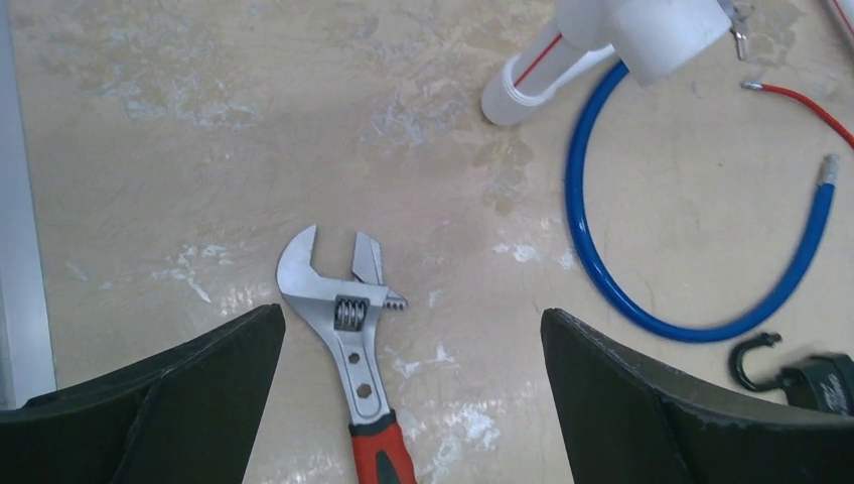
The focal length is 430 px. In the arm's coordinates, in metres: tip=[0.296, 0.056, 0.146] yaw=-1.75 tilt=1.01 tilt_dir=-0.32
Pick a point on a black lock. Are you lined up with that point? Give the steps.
Black lock: at (814, 380)
Spot straight below the gripper: (376, 314)
Offset right in the picture ≈ 0.344 m
Offset up in the picture ≈ -0.052 m
Picture right, in the arm's axes = (cos(yaw), sin(yaw)) = (cos(-1.75), sin(-1.75)) = (-0.178, -0.984)
Picture up, in the arm's axes = (-sin(yaw), cos(yaw)) = (0.984, -0.178)
Move = offset right × picture right + offset up × picture up = 0.344 × (-0.178, -0.984) + (-0.052) × (0.984, -0.178) = (-0.112, -0.329) m
Goal = tip + move = (0.296, 0.056) + (-0.112, -0.329) = (0.184, -0.273) m
Length of the move = √((-0.112)² + (-0.329)²) = 0.348 m
Lined up (within 0.02 m)? 0.348 ≥ 0.02, so no
